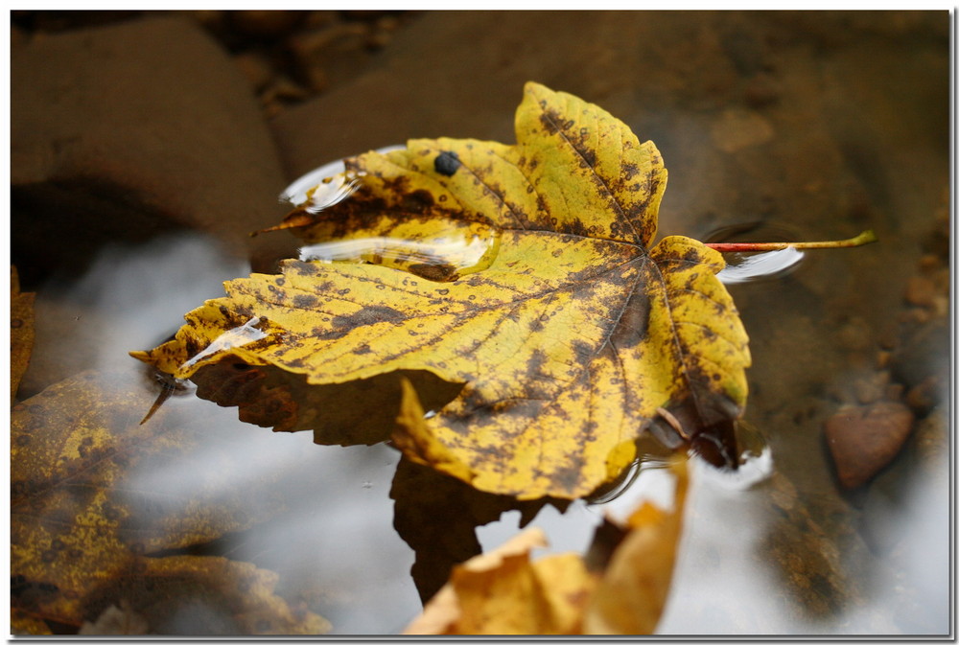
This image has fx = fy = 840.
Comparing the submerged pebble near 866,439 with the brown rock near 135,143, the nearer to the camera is the submerged pebble.
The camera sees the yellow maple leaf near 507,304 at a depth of 15.3 cm.
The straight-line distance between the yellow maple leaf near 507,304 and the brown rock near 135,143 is 10.8 cm.
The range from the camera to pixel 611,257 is 16.0 cm.
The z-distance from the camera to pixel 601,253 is 16.1 cm.
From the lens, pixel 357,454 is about 15.3 cm away.
